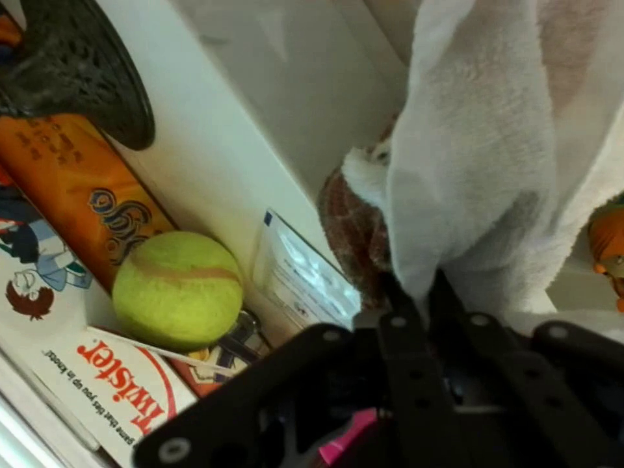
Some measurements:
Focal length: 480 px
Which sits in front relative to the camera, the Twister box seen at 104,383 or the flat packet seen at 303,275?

The flat packet.

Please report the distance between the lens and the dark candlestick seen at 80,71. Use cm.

It's 20.5 cm away.

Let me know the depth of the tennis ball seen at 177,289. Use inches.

Roughly 8.6 in from the viewpoint.

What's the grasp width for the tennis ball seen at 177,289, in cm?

My estimate is 6.2 cm.

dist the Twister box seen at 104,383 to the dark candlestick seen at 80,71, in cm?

I get 15.2 cm.

